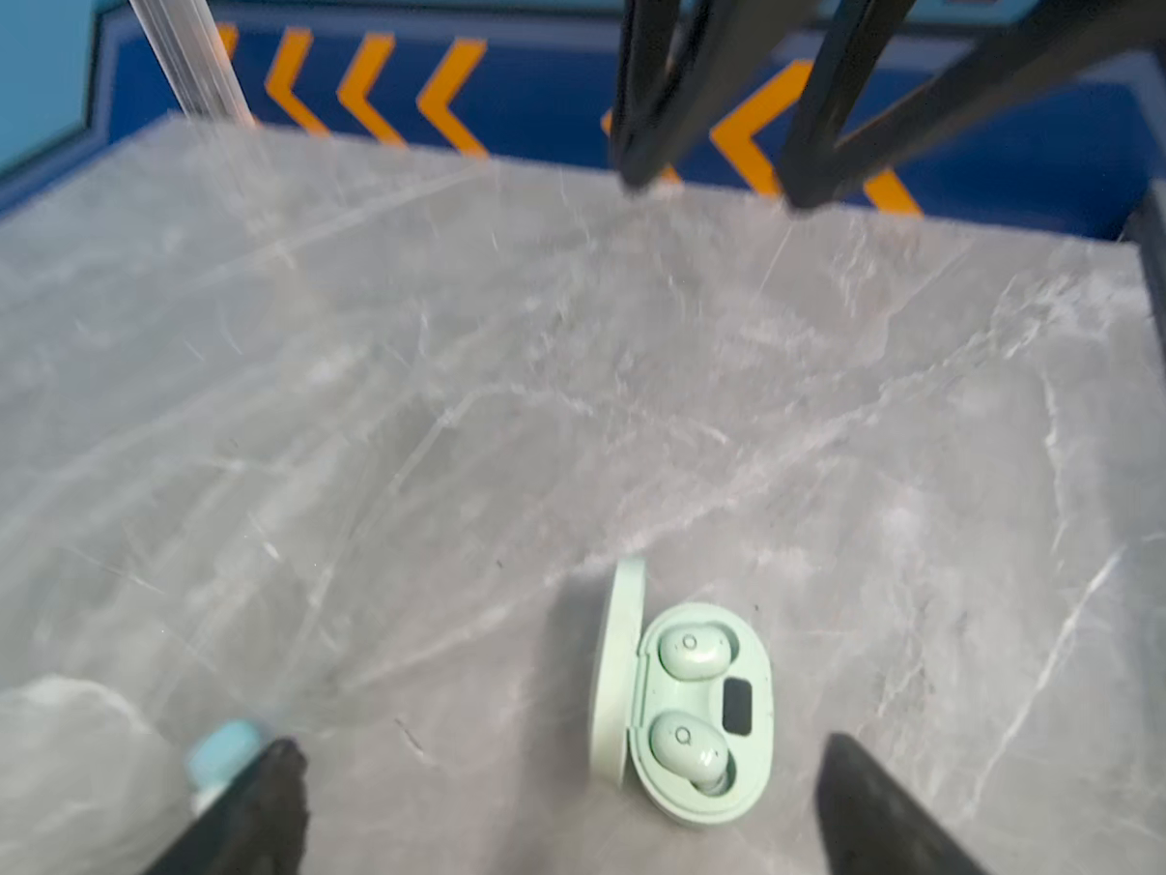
Input: Can you confirm whether the charging case at (632, 691) is narrower than 3.3 inches? (yes/no)
Output: yes
Input: Imagine sliding the charging case at (632, 691) to where the white earbud at (696, 647) is: how far left/right, up/down and forward/back does it go, by the camera's axes? Use inches.
Output: right by 0.8 inches / up by 0.2 inches / forward by 0.6 inches
